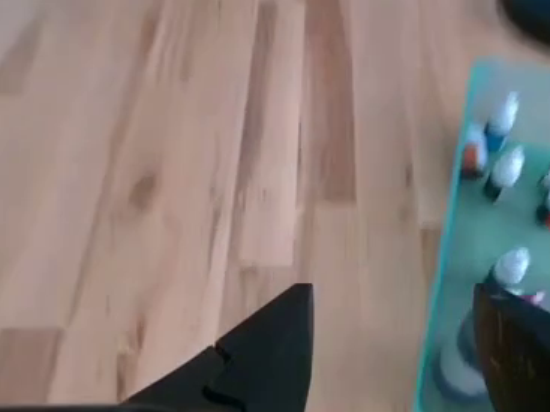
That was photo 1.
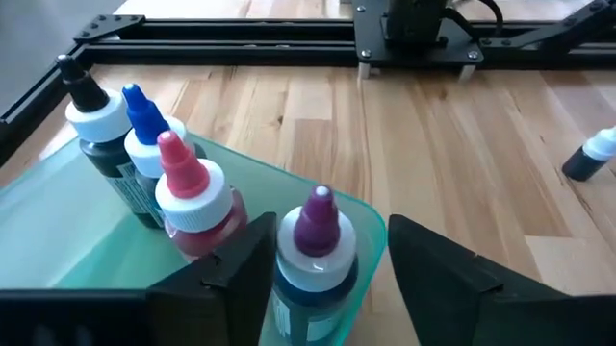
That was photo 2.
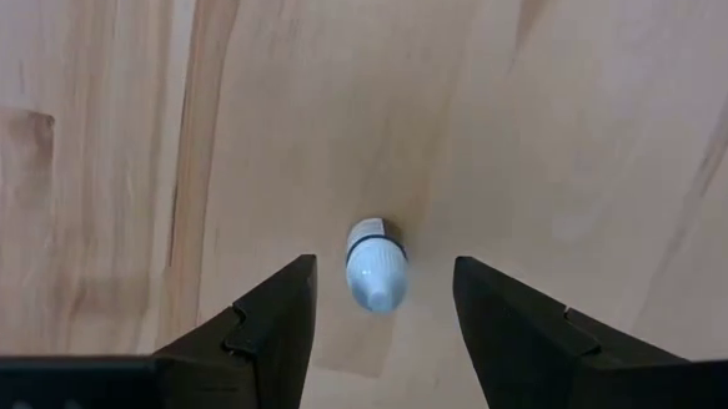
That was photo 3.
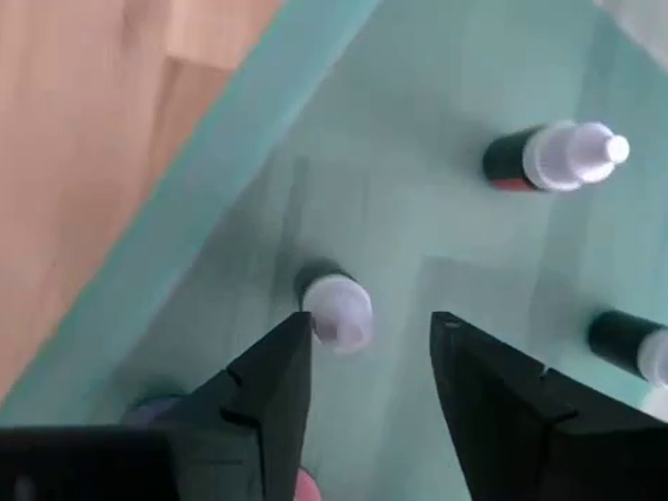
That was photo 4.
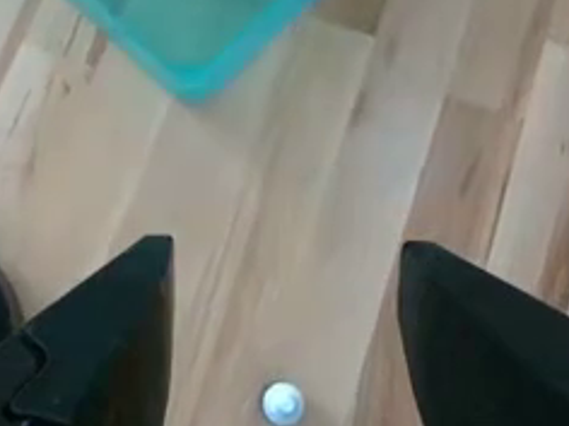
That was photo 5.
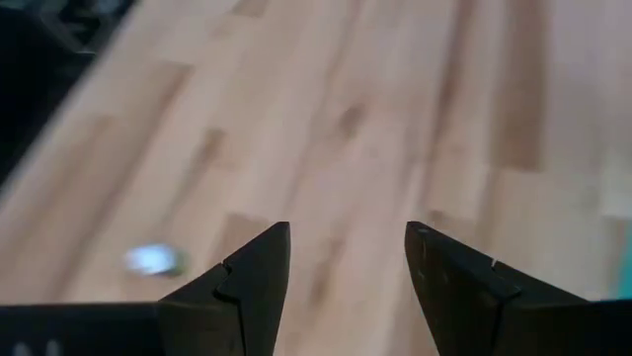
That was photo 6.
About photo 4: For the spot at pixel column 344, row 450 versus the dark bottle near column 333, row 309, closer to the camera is the dark bottle near column 333, row 309.
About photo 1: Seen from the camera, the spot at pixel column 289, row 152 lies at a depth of 14.8 inches.
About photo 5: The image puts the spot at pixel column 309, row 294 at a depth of 15.3 inches.
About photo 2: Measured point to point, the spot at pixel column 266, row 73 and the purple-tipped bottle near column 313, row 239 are 11.9 inches apart.
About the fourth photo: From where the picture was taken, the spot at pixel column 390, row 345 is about 6.1 inches away.
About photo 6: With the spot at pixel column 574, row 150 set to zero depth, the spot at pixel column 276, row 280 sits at -6.4 inches.
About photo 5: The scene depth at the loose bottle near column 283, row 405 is 13.6 inches.
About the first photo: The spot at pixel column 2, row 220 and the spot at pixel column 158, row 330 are 5.6 inches apart.
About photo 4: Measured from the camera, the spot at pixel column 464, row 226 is 6.1 inches away.
